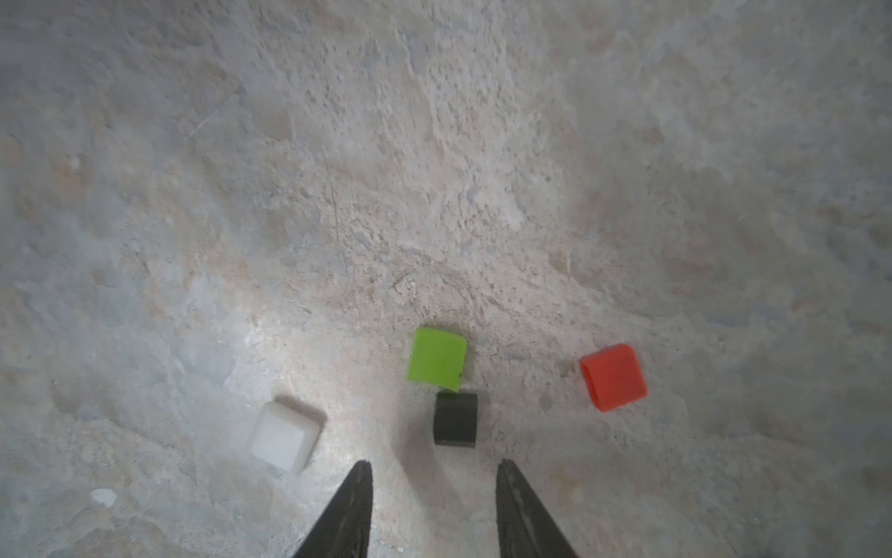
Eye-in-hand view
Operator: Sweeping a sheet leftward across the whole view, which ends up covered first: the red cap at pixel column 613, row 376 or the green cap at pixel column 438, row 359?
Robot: the red cap
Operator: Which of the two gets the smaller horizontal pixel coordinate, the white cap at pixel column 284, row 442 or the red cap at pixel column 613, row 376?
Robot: the white cap
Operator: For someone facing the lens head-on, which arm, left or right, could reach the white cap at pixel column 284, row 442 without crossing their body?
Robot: right
